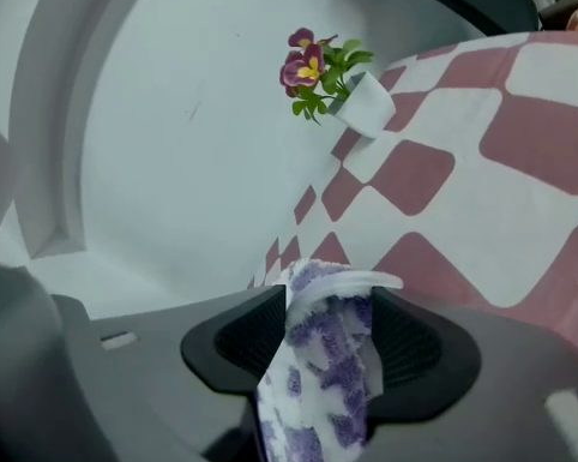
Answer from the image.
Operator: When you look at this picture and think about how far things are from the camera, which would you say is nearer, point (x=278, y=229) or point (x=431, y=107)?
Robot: point (x=431, y=107)
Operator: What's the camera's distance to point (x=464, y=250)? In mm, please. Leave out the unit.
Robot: 78
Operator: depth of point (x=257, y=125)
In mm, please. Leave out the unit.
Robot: 330
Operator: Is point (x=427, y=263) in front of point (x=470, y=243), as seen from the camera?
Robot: no
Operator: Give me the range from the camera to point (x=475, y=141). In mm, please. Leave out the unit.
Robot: 77
